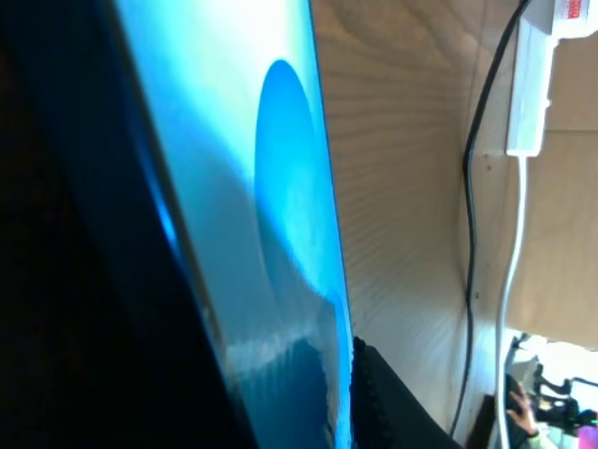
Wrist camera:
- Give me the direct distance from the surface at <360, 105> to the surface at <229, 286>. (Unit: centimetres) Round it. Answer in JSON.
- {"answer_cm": 8}
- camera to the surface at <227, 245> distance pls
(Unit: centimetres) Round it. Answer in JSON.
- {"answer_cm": 7}
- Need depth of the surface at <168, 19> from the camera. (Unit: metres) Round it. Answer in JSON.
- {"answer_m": 0.05}
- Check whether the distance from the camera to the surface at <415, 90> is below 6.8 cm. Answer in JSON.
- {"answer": false}
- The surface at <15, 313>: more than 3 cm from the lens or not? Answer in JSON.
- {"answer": true}
